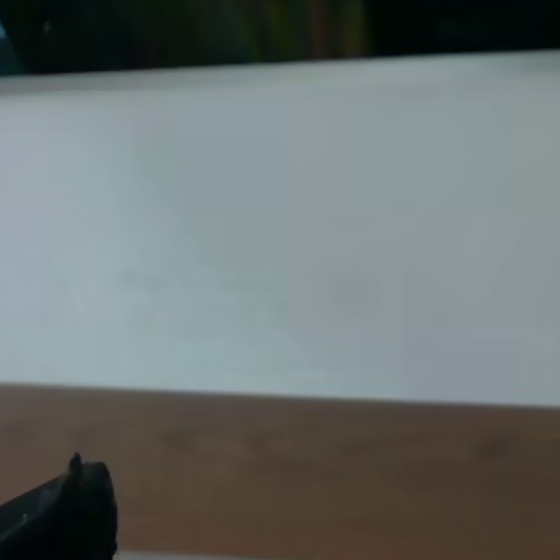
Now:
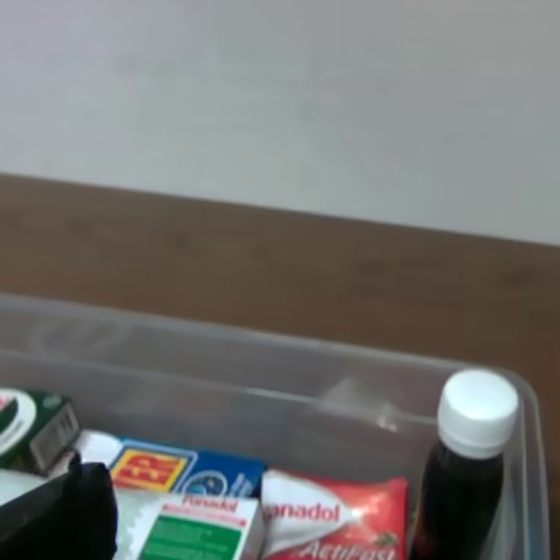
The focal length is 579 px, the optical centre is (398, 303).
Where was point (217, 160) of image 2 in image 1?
[206, 356]
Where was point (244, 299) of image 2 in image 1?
[236, 498]
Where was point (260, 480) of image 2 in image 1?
out of view
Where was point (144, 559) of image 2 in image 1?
out of view
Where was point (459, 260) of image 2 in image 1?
[437, 434]
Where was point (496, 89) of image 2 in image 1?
[453, 279]
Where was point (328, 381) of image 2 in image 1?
out of view
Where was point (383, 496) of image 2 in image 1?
out of view
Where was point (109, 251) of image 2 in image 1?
[105, 457]
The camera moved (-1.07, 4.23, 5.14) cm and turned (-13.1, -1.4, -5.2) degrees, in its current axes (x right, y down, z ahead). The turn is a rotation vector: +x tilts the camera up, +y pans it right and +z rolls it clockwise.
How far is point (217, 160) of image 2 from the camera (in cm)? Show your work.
In image 1: (206, 356)
Lens distortion: small
Corrected for the turn = (206, 356) rotated by (13.1, 1.4, 5.2) degrees = (222, 206)
Parallax in y = 206 - 160 = 46 px
Pixels from centre = 206 - 303 = -97 px
Depth = (focal length * move down - pixels from centre * move ahead) / parallax = (579 * 4.23 - (-97) * 5.14) / 46 = (2449.17 - (-498.58)) / 46 = 2947.75 / 46 = 64.1 cm
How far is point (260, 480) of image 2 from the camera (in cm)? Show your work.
In image 1: out of view, so can't triangulate
Estimated depth ~ 27.6 cm
